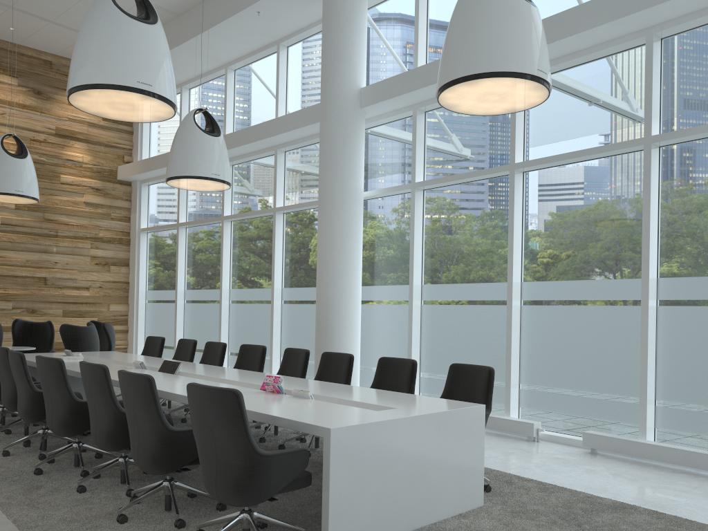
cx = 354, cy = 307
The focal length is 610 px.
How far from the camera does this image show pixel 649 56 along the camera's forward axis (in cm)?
609

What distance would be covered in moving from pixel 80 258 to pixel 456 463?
1151cm

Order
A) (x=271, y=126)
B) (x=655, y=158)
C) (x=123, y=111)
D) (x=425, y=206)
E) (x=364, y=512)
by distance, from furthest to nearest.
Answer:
(x=271, y=126) > (x=425, y=206) > (x=655, y=158) > (x=123, y=111) > (x=364, y=512)

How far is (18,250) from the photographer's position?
493 inches

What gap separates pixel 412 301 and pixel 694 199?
3.66 meters

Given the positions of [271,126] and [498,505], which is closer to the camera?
[498,505]

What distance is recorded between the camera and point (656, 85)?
612 centimetres

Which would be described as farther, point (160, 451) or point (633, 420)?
point (633, 420)

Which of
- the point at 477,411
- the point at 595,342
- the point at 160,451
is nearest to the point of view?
the point at 160,451

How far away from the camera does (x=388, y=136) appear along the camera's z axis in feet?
29.7

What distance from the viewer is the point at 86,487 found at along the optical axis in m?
4.53

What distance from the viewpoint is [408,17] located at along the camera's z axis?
8.82m

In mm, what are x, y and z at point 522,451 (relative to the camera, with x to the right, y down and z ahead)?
(1724, 1473, 6279)

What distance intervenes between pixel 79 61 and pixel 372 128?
5.15 metres

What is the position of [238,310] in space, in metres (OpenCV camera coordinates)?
(-2.19, 0.05, 11.69)

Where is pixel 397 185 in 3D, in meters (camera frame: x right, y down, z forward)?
(0.64, -1.78, 8.90)

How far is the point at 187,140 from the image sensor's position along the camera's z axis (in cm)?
805

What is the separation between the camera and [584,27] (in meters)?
6.22

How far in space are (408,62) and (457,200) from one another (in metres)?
2.30

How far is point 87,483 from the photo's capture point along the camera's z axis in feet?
15.6

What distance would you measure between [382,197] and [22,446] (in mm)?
5680

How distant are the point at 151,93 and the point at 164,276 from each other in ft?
29.5

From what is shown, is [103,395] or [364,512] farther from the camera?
[103,395]
